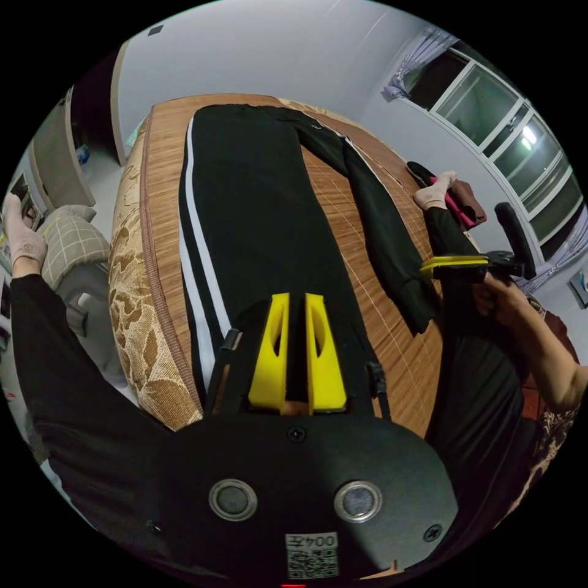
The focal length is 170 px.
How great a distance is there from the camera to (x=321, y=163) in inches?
16.81

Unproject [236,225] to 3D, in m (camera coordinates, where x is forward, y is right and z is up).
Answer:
(0.232, -0.088, 0.108)

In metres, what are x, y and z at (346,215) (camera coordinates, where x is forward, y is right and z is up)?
(0.352, 0.111, 0.187)

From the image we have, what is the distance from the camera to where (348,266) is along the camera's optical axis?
0.293 metres

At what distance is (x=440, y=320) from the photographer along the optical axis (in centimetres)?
34.9

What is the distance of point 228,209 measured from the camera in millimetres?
236

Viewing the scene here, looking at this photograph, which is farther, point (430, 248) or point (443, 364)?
point (430, 248)

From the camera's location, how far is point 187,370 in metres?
0.157

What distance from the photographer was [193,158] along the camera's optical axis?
0.854ft

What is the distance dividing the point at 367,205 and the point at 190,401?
48.3cm

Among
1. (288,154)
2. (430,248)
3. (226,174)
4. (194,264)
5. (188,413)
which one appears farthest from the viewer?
(430,248)

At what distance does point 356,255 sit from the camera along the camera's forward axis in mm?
312

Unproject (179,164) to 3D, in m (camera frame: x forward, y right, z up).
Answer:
(0.253, -0.253, 0.291)

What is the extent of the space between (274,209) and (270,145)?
264 mm

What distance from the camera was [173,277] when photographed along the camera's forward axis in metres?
0.184

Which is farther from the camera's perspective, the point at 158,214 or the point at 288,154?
the point at 288,154

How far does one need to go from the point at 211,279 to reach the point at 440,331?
48.8cm

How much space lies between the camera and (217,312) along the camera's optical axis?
18.5 cm

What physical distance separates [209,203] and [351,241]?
0.875 feet

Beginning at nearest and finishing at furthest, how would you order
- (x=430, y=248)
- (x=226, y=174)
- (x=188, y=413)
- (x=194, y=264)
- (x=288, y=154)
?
1. (x=188, y=413)
2. (x=194, y=264)
3. (x=226, y=174)
4. (x=288, y=154)
5. (x=430, y=248)

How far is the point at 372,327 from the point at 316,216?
21.8 centimetres

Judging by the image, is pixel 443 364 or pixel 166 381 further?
pixel 443 364

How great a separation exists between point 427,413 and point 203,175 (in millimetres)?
643
